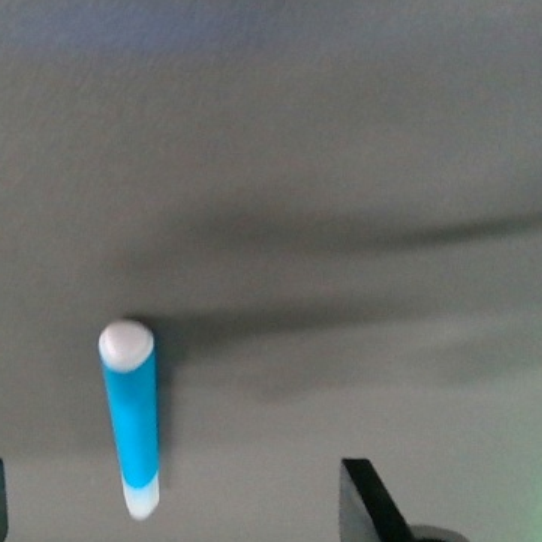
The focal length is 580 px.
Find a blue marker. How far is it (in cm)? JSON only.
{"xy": [126, 344], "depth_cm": 15.8}
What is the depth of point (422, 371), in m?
0.169
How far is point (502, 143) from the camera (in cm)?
10.8
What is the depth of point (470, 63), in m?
0.097
